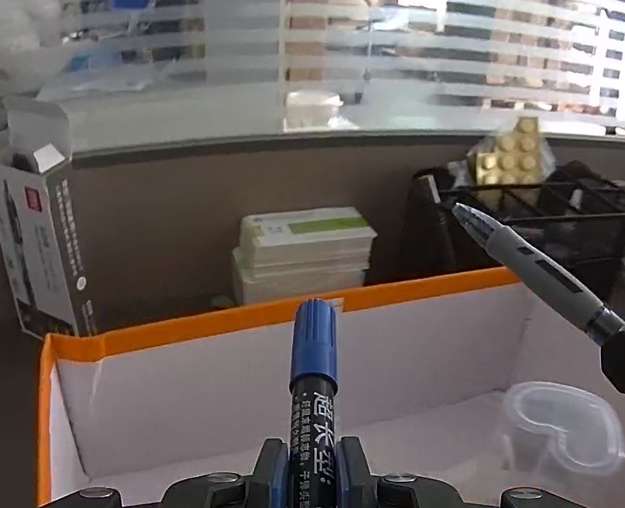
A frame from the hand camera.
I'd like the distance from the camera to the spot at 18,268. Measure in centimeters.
38.3cm

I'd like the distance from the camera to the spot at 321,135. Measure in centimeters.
45.1cm

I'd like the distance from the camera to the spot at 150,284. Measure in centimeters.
46.0cm

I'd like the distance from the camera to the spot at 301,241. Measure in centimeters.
42.7cm

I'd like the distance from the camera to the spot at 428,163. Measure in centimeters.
48.4cm

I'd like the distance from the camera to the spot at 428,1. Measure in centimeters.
42.6cm

